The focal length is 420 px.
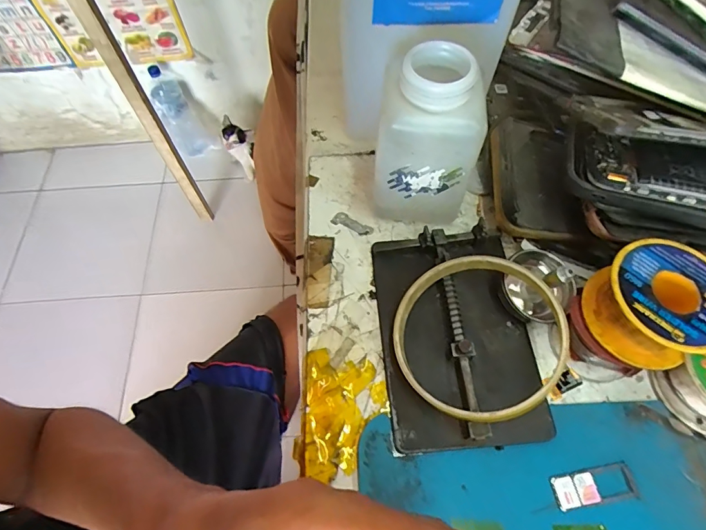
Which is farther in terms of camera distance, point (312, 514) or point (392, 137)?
point (392, 137)

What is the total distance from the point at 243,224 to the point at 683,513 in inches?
62.09

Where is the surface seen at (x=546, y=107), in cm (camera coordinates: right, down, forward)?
(13.0, -10.6, 28.3)

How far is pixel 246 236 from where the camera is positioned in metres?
1.680

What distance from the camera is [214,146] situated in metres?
1.562

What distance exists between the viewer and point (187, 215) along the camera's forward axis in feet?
5.344

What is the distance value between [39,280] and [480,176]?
77.77 inches

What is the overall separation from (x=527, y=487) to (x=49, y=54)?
1.847 metres

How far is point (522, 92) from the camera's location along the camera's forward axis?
0.964ft

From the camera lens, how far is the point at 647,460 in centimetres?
20.2

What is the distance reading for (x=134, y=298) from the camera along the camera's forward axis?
1288 millimetres

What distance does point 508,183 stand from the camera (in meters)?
0.245

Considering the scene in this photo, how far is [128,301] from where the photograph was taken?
4.262 ft

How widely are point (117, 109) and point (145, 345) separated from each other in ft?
2.849

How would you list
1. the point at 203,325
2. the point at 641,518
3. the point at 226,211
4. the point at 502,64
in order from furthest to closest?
the point at 226,211, the point at 203,325, the point at 502,64, the point at 641,518

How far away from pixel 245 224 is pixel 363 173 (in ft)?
4.671

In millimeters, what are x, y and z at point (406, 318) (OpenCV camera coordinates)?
(29, 29, 232)

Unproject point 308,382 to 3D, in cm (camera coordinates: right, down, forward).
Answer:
(-2.4, 6.2, 22.3)

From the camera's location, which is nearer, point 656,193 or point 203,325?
point 656,193

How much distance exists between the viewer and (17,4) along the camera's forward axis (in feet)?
4.171

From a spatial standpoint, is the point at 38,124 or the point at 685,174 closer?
the point at 685,174

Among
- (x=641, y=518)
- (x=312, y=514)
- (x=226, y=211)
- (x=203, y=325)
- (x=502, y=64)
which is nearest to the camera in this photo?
(x=312, y=514)

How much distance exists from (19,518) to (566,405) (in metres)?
0.476
